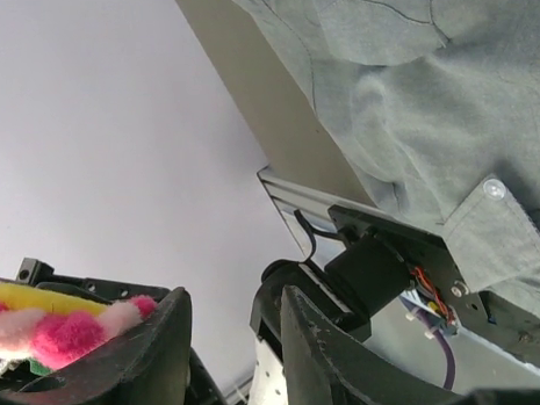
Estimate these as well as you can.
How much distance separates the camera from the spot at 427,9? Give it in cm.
~21.4 cm
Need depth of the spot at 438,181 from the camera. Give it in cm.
~27.8 cm
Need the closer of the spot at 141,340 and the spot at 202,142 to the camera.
The spot at 141,340
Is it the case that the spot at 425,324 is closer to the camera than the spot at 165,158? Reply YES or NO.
YES
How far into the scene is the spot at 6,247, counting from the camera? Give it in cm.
~57.2 cm
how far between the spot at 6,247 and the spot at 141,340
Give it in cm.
~57.7 cm
